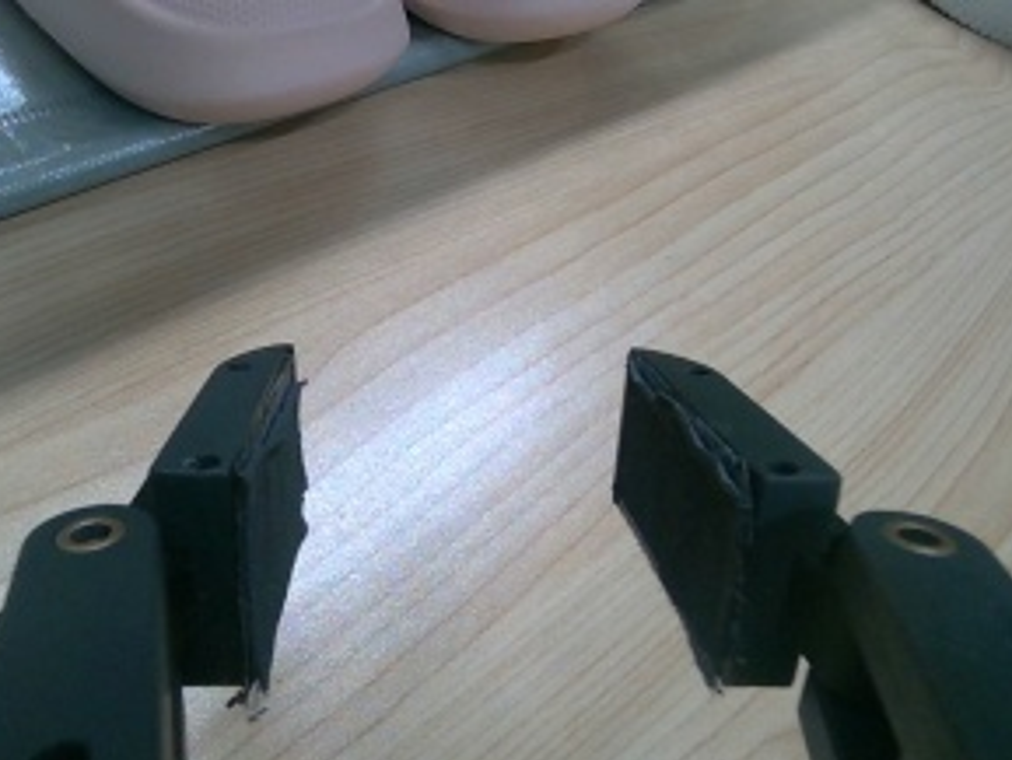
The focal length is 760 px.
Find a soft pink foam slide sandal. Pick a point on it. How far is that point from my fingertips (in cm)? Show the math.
Where the fingertips would meet: at (481, 434), depth ≈ 11.2 cm
Soft pink foam slide sandal: at (204, 61), depth ≈ 17.7 cm
Ahead = object depth - fingertip depth = 17.7 - 11.2 = 6.5 cm
Right of the fingertips ≈ -5.9 cm
Down from the fingertips ≈ -8.6 cm
Straight-line distance = √(ahead² + right² + down²) = √(6.5² + (-5.9)² + (-8.6)²) = 12.3 cm
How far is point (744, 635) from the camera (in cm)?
8.2
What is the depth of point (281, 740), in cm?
13.7
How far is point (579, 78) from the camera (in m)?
0.263
